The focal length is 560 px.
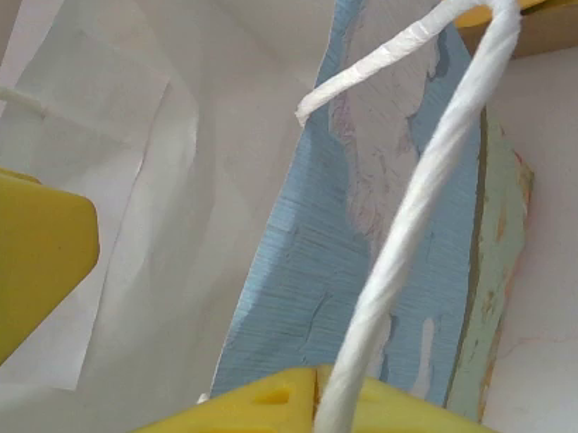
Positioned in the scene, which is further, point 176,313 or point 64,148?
point 176,313

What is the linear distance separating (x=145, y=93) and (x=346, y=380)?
0.20 metres

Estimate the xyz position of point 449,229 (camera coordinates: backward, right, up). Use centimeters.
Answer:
(-19.9, 5.8, -0.4)

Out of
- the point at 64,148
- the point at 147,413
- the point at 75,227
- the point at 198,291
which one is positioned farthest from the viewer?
the point at 198,291

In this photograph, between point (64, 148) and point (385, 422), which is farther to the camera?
point (64, 148)

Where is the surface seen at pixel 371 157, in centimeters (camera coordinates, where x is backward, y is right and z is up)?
(-14.5, 2.2, 1.6)

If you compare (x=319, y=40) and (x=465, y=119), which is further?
(x=319, y=40)

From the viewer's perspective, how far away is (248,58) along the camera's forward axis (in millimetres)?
276

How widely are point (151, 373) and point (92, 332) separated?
0.04 m

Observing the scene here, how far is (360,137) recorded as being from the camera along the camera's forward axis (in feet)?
0.46

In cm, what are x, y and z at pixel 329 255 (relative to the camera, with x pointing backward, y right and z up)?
(-13.6, 1.0, -1.0)

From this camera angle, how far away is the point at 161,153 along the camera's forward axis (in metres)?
0.25

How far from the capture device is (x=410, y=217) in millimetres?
63

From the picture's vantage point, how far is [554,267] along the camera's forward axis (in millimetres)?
333

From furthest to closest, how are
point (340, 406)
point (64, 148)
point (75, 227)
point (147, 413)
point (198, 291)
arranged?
point (198, 291), point (147, 413), point (64, 148), point (75, 227), point (340, 406)

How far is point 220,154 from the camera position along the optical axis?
276mm

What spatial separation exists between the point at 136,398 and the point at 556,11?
0.31 m

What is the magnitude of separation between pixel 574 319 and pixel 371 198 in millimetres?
235

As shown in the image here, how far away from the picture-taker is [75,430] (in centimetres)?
21.5

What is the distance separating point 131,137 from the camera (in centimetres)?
23.6

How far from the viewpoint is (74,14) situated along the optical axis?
20.9cm

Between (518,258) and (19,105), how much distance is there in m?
0.28

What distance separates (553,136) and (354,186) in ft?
0.87
